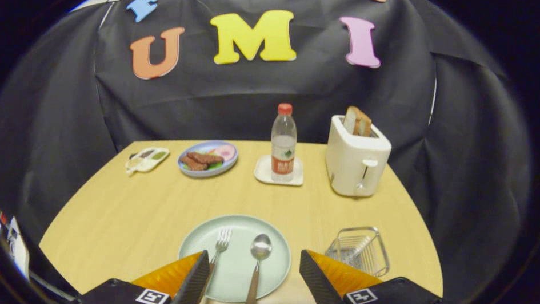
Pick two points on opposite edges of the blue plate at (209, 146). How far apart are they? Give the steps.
Physical size ≈ 20.4 cm
Opposite edges: (178, 166), (238, 151)
Size in pixels = sqrt((238 - 178)^2 + (166 - 151)^2) = 62 px
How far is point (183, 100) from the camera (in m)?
0.72
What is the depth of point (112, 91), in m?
0.68
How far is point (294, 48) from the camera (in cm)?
55.0
